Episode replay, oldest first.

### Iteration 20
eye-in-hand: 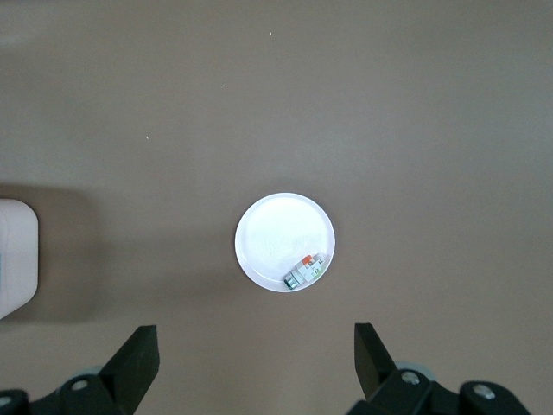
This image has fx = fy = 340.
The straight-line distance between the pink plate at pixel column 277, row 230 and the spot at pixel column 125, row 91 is 37.5 cm.
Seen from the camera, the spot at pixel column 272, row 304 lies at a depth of 63.8 cm.
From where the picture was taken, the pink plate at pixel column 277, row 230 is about 62.8 cm away.
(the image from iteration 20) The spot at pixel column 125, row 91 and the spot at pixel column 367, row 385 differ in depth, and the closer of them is the spot at pixel column 367, row 385.

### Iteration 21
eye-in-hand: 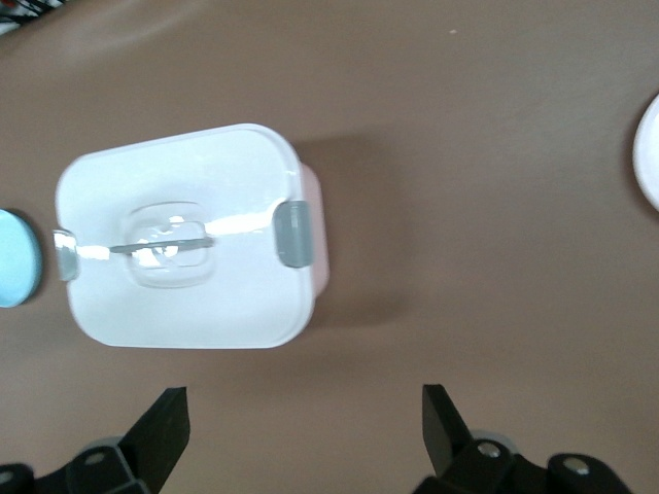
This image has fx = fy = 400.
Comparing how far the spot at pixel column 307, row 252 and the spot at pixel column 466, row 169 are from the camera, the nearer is the spot at pixel column 307, row 252.
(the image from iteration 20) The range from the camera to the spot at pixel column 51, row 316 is 62.1 cm.
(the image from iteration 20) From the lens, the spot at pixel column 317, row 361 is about 65.0 cm away.
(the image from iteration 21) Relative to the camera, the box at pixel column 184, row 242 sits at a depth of 44.0 cm.
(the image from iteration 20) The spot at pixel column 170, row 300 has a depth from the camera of 62.9 cm.
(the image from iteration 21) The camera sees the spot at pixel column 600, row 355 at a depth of 45.8 cm.
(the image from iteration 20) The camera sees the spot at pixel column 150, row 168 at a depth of 61.2 cm.
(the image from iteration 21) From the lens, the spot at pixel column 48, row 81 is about 67.6 cm away.
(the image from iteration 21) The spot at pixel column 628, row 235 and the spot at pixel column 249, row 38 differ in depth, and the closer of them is the spot at pixel column 628, row 235.
